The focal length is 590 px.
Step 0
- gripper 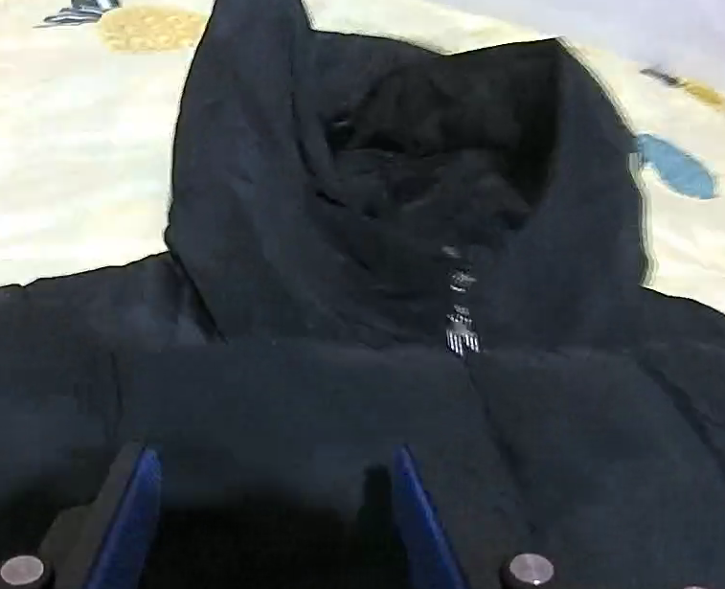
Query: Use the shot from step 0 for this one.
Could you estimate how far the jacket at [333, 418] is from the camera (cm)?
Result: Approx. 13.8 centimeters.
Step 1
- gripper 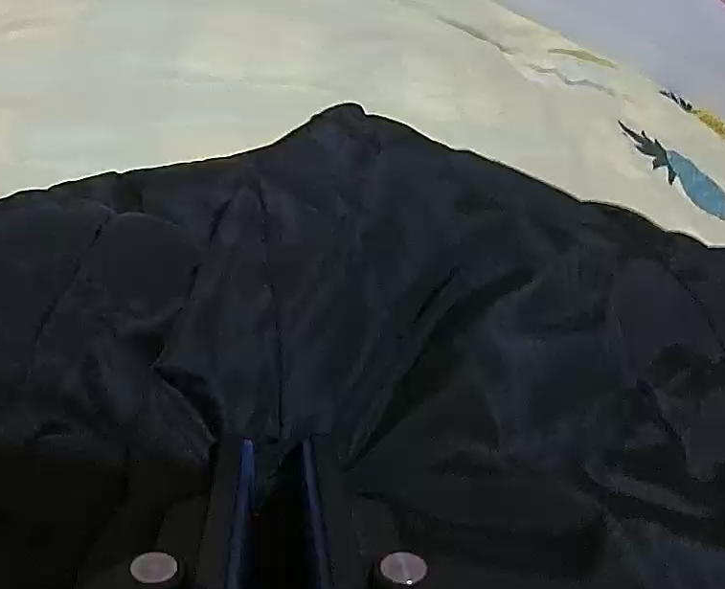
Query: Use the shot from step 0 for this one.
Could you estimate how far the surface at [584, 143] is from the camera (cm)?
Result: Approx. 29.8 centimeters.
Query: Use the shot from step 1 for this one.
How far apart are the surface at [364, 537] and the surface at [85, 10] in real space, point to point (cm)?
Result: Approx. 36.5 centimeters.
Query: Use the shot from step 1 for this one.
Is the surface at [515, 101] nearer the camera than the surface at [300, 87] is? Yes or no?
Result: No.
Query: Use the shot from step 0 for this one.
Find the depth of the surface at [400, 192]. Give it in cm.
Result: Approx. 33.7 centimeters.
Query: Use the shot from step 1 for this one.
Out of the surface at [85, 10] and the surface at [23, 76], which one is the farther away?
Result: The surface at [85, 10].
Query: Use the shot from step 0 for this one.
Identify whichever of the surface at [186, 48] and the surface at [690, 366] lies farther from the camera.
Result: The surface at [186, 48].
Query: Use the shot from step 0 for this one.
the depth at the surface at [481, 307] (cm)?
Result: Approx. 24.7 centimeters.
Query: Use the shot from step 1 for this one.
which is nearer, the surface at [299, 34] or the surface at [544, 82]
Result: The surface at [299, 34].
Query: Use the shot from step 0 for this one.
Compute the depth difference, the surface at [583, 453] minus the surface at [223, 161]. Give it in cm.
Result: Approx. -8.4 centimeters.
